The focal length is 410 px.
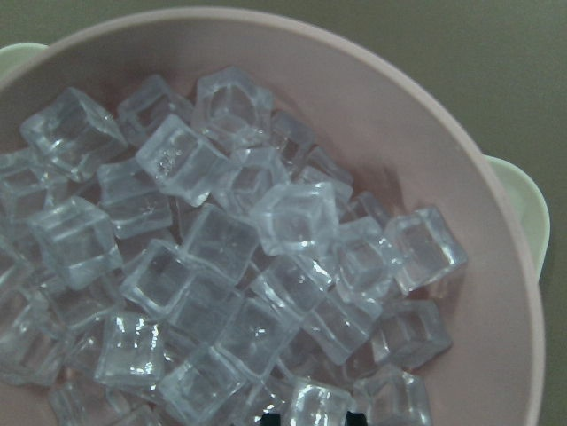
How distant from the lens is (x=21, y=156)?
0.458ft

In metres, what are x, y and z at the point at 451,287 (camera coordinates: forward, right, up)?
(0.156, 0.063, -0.027)

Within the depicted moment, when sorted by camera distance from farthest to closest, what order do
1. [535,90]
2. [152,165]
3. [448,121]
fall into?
1. [535,90]
2. [152,165]
3. [448,121]

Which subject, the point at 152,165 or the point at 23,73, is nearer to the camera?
the point at 23,73

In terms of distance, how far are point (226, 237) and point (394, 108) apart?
0.245ft

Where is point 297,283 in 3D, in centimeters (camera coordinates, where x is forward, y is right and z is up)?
(15.6, 0.5, -2.6)

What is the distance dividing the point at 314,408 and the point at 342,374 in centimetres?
1.7

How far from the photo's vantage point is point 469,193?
0.430 ft

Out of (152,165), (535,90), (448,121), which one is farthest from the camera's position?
(535,90)

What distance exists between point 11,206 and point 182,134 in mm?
63

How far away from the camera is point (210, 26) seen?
0.409 ft

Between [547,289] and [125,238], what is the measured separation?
20.8cm

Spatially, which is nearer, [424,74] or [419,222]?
[419,222]

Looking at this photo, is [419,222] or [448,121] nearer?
[448,121]

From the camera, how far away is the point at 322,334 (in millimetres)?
161

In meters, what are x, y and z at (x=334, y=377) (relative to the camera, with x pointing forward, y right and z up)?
(0.169, 0.021, -0.066)

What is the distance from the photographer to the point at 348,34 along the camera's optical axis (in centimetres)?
22.0

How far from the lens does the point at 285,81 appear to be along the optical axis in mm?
149

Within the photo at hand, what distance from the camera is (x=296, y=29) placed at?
0.121 metres

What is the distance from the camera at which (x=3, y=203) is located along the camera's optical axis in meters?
0.139

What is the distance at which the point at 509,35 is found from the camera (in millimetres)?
218

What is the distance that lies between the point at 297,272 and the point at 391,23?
0.149m

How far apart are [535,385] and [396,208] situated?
7.9 centimetres
